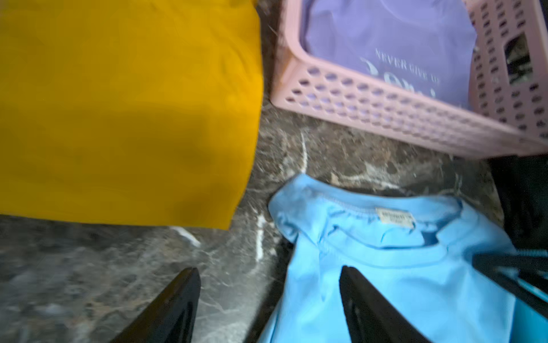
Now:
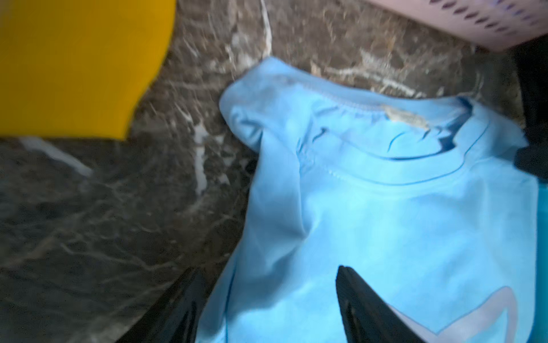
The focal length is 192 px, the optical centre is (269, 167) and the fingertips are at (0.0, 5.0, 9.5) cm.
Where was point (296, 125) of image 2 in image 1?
[317, 225]
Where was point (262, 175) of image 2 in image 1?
[295, 259]
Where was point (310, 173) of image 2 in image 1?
[326, 258]
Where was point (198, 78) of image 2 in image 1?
[262, 185]
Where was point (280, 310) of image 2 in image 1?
out of view
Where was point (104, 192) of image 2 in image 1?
[205, 257]
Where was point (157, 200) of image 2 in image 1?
[233, 264]
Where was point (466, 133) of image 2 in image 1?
[451, 232]
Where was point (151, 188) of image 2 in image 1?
[230, 256]
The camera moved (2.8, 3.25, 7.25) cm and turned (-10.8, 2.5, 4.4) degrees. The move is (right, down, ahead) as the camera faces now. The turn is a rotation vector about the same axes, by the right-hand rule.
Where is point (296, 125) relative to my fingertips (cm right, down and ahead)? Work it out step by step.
Match in image 1: (317, 225)
Lens distortion: small, but non-square pixels can throw off triangulation
Depth: about 12.0 cm
Right of the camera: about 1.7 cm
Down from the camera: about -2.4 cm
Offset = (right, down, depth) - fingertips = (1.7, -2.4, 12.0) - (0.0, 5.0, 9.5) = (1.7, -7.4, 2.5) cm
Would the fingertips close on that exact spot? no
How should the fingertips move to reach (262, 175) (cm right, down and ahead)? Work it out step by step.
Match in image 1: (295, 259)
Lens distortion: small, but non-square pixels can throw off triangulation
Depth: about 10.9 cm
Right of the camera = (x - centre x) * depth / focal length = (262 - 269) * 10.9 / 192 = -0.4 cm
Down from the camera = (y - centre y) * depth / focal length = (175 - 167) * 10.9 / 192 = 0.5 cm
Offset = (right, down, depth) - fingertips = (-0.4, 0.5, 10.9) - (0.0, 5.0, 9.5) = (-0.4, -4.5, 1.4) cm
Would the fingertips close on that exact spot? no
